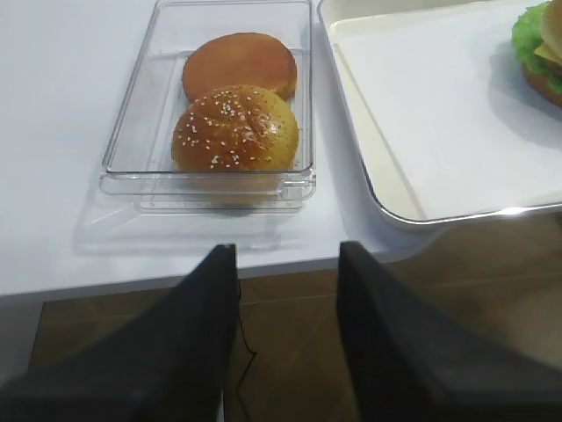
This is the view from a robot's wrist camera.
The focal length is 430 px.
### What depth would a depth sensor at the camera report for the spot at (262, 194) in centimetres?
28.5

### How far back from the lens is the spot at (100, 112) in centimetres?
36.8

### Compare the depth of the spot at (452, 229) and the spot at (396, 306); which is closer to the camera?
spot at (396, 306)

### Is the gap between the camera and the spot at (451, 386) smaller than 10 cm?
yes

